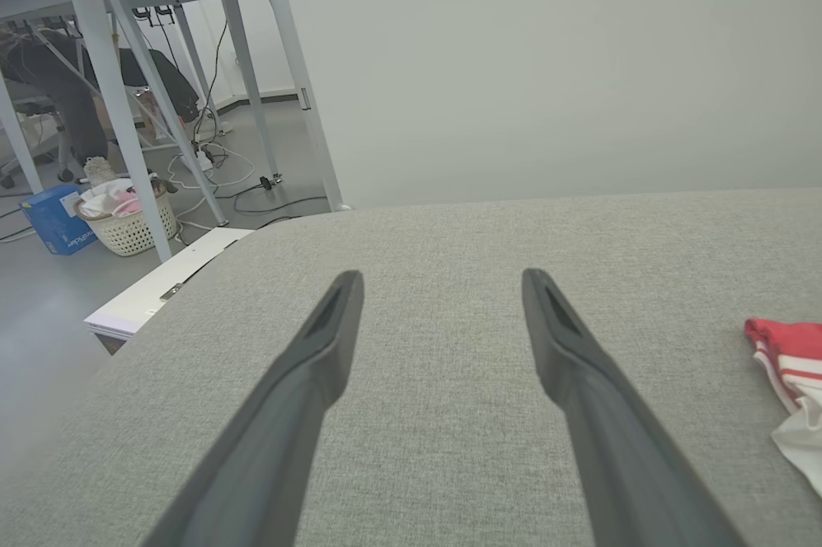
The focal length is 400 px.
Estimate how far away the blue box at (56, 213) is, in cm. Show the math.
True size ≈ 22.2 cm
Edge pixels: (45, 190), (75, 250)
Size in pixels = √((75 − 45)² + (250 − 190)²) = 67 px
Distance = focal length × true size ÷ size in pixels = 400 × 22.2 ÷ 67 = 132.5 cm
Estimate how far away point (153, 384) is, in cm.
28.4
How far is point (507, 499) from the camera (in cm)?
18.5
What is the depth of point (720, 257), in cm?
29.7
